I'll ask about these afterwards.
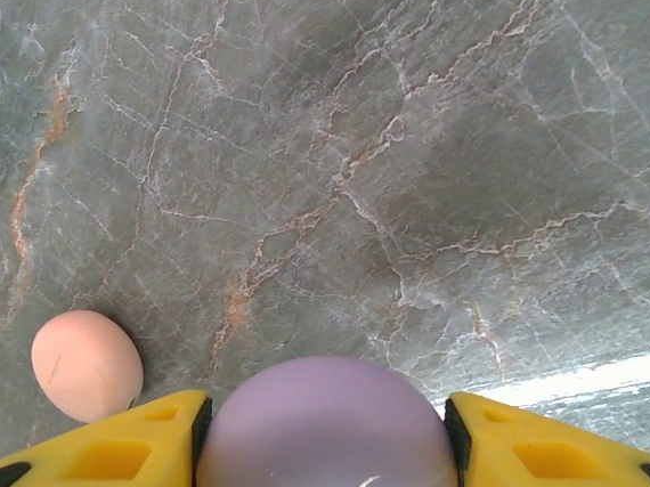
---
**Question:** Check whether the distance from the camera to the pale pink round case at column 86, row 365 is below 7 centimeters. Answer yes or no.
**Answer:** No

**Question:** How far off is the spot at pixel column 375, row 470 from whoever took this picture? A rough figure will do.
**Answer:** About 7 centimeters

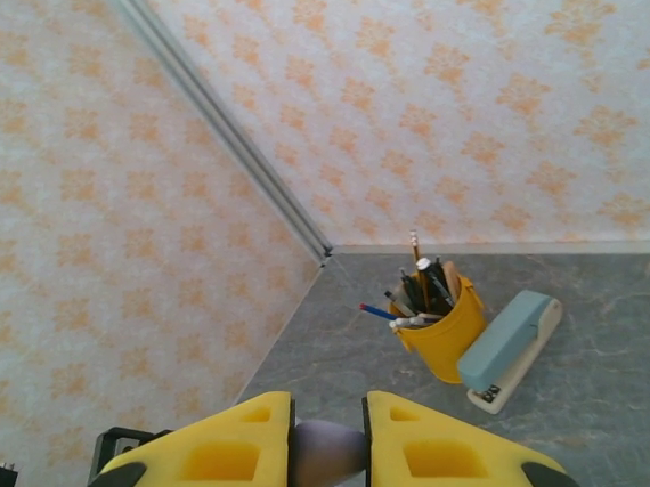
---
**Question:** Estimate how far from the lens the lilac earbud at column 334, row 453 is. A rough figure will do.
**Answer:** About 9 centimeters

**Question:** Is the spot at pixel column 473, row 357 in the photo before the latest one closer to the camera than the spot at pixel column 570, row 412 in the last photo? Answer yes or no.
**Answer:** Yes

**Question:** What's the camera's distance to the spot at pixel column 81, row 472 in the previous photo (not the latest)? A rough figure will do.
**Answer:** About 7 centimeters

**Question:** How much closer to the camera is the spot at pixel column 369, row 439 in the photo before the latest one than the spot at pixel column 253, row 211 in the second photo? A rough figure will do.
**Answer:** 81 centimeters

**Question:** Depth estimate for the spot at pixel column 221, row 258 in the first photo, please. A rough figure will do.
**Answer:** About 16 centimeters

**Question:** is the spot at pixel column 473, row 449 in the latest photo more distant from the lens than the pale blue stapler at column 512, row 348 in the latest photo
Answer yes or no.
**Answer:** No

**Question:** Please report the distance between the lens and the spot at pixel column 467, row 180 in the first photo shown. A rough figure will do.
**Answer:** About 12 centimeters

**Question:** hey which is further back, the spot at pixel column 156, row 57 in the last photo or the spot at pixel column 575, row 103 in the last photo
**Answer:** The spot at pixel column 156, row 57 in the last photo

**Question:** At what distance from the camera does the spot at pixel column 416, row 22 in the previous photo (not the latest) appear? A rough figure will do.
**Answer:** About 12 centimeters

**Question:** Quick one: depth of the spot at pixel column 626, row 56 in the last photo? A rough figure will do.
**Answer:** About 43 centimeters

